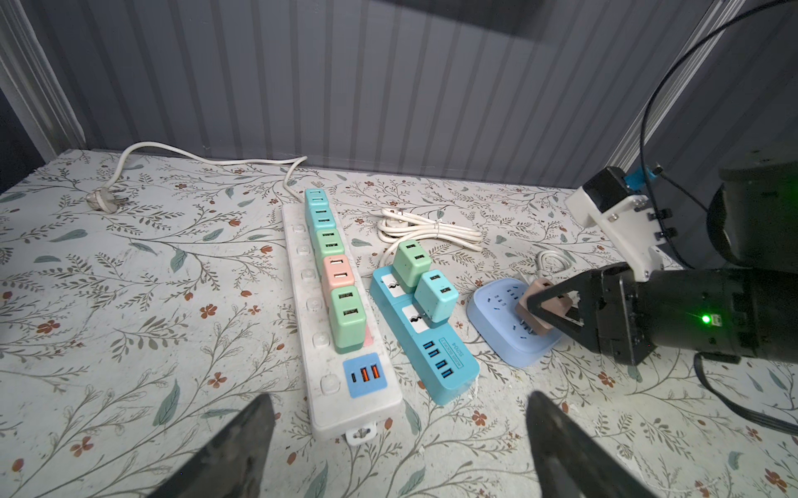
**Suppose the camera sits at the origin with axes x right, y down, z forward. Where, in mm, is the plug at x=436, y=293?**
(37, 42, 283)

